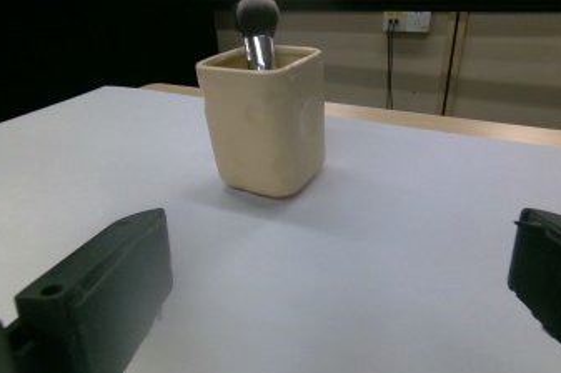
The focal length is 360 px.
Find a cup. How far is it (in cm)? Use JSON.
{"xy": [263, 119], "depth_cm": 26.3}
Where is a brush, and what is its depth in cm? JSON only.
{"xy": [257, 27], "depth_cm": 30.2}
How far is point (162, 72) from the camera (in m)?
1.200
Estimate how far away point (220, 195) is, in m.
0.321
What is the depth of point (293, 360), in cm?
18.5
